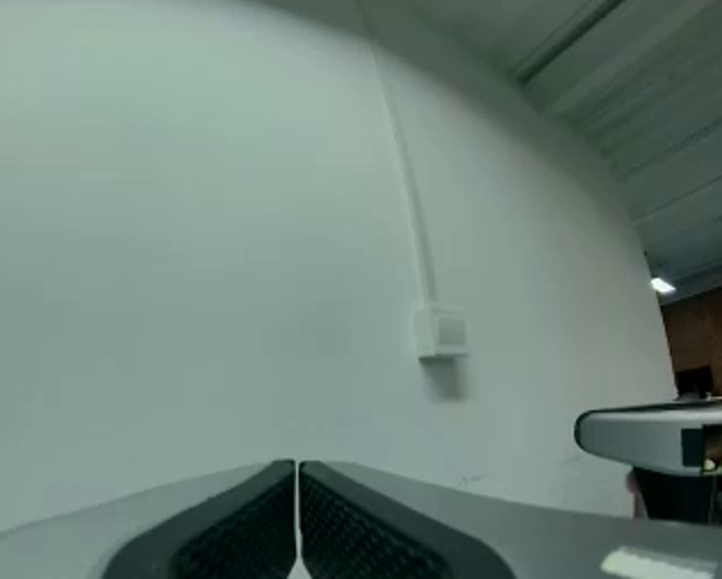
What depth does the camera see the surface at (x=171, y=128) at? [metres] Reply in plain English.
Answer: The estimated depth of the surface at (x=171, y=128) from the camera is 0.481 m.
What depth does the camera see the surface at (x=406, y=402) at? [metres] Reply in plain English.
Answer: The estimated depth of the surface at (x=406, y=402) from the camera is 0.561 m.
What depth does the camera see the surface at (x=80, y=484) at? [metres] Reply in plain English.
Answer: The estimated depth of the surface at (x=80, y=484) from the camera is 0.276 m.
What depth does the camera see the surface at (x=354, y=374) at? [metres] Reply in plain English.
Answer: The estimated depth of the surface at (x=354, y=374) from the camera is 0.523 m.
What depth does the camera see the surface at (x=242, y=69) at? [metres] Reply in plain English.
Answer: The estimated depth of the surface at (x=242, y=69) from the camera is 0.607 m.
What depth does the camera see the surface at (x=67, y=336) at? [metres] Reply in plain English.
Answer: The estimated depth of the surface at (x=67, y=336) from the camera is 0.317 m.
